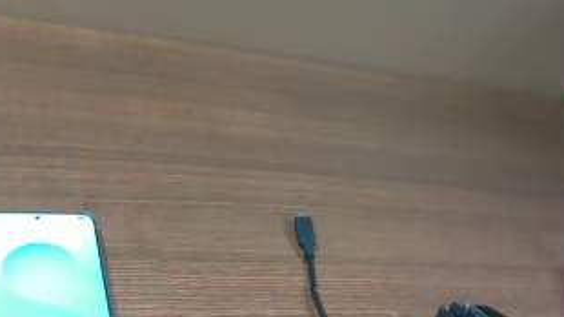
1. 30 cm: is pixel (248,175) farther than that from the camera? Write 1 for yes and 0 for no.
1
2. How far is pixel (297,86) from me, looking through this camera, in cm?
It's 63.3 cm away.
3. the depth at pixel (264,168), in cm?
47.7 cm from the camera.
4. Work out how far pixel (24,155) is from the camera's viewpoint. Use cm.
About 38.4 cm.
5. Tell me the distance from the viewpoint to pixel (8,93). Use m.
It's about 0.438 m away.
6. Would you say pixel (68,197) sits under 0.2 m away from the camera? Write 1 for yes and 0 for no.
0
